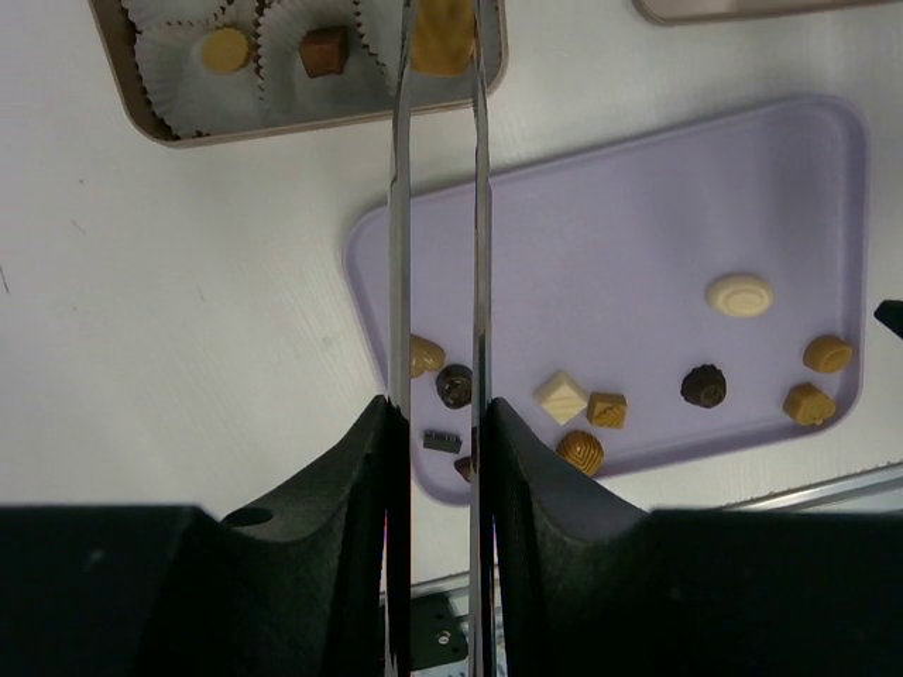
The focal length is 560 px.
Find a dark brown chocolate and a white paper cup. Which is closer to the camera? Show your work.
Dark brown chocolate: pixel (703, 388), depth ≈ 36.0 cm
White paper cup: pixel (297, 98), depth ≈ 29.9 cm
Depths: 29.9 < 36.0
Closer: white paper cup
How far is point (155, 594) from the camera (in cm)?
3.1
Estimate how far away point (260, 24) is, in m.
0.273
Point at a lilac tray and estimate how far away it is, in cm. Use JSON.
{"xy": [613, 239], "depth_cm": 33.8}
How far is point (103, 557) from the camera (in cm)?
3.2
